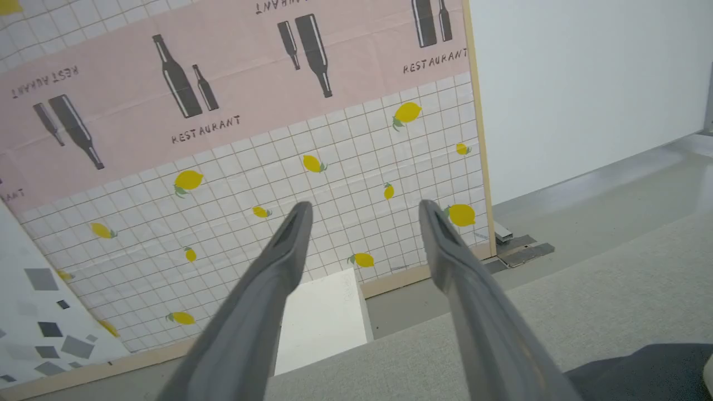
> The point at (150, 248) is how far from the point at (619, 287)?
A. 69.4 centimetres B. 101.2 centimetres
B.
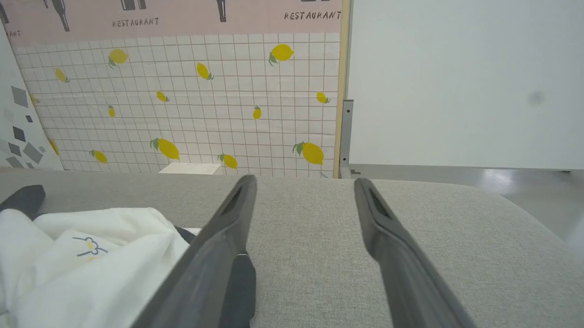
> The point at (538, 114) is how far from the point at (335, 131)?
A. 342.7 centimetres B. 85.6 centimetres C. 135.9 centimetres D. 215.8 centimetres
B.
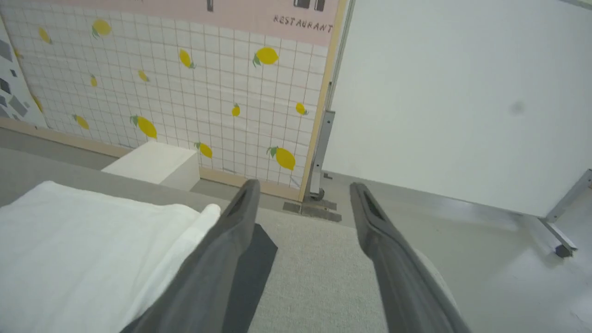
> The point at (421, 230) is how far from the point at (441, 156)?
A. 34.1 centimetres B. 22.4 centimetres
A.
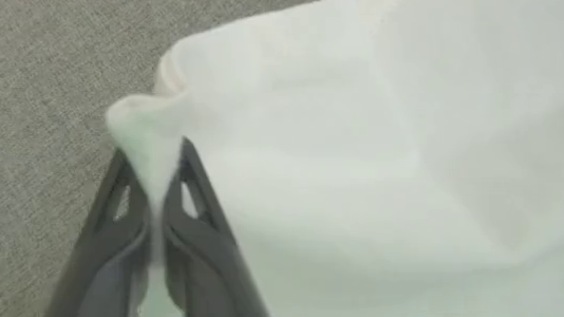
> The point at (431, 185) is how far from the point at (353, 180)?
2.3 centimetres.
